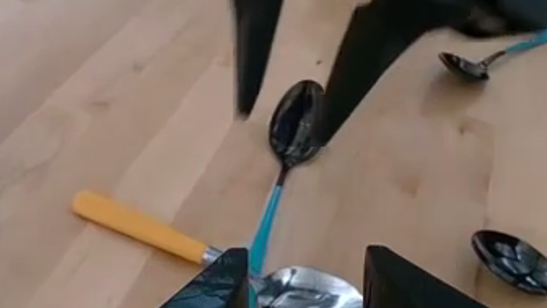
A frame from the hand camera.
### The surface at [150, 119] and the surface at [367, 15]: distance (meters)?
0.214 m

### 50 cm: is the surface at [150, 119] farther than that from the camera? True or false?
false

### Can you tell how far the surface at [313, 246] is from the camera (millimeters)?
It's roughly 326 mm from the lens.

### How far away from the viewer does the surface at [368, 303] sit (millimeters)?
The surface at [368, 303] sits about 99 mm away.

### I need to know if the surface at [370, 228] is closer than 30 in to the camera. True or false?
true

